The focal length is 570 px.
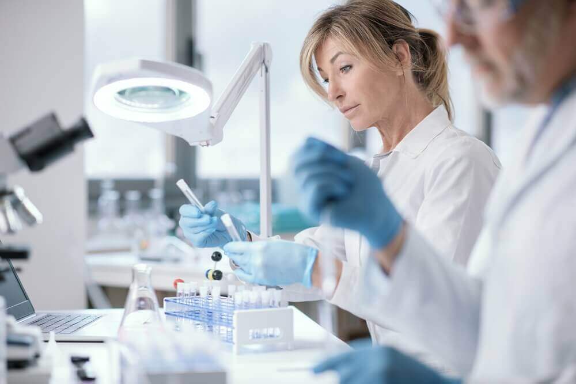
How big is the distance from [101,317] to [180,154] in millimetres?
2420

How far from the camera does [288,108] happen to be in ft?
14.9

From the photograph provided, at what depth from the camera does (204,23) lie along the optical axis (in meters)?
4.21

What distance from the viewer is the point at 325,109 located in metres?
4.69

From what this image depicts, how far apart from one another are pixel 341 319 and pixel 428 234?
2.13 m

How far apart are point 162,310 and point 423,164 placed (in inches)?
35.1

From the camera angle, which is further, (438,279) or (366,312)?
(366,312)

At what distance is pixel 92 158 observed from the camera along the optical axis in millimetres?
3627

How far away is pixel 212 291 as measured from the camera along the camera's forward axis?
1461 mm

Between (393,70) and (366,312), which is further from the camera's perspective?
(393,70)

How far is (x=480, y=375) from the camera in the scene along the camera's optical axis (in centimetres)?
83

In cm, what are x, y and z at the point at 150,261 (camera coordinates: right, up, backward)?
(-68, -35, -285)

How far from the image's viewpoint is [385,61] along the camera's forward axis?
5.65 ft

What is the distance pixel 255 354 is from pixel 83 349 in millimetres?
417

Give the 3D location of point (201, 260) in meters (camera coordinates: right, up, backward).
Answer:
(-0.44, -0.35, -2.96)

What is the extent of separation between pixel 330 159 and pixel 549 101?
36cm

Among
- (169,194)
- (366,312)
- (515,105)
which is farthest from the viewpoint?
(169,194)

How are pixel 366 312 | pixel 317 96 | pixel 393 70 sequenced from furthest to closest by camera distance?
1. pixel 317 96
2. pixel 393 70
3. pixel 366 312

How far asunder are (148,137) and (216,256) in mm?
2524

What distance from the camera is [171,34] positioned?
4008 mm

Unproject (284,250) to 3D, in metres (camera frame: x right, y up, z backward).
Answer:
(-0.01, -0.15, -1.43)

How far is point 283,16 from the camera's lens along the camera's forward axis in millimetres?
4523
